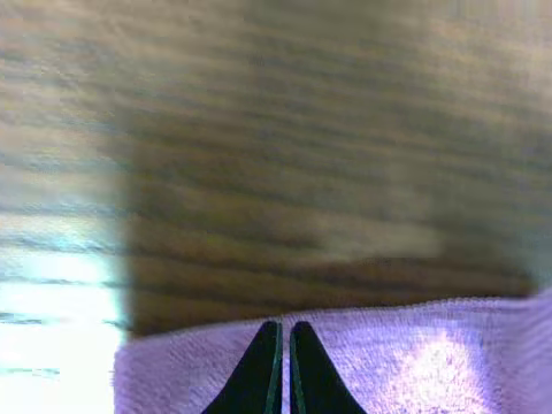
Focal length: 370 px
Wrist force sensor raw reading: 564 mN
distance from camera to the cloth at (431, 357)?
0.128 m
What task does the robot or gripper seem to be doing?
Picking up or handling fabric
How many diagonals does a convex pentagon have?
A convex pentagon has five diagonals.
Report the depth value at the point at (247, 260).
0.115 m
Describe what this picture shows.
A close-up view shows two dark gripper fingers over a purple cloth lying on a brown wood-grain surface, with a bright reflection at the left.
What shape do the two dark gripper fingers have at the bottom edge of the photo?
They are pointed wedges that narrow toward their tips.
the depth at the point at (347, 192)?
0.120 m
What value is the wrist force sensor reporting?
The wrist force sensor is reporting 564 mN.
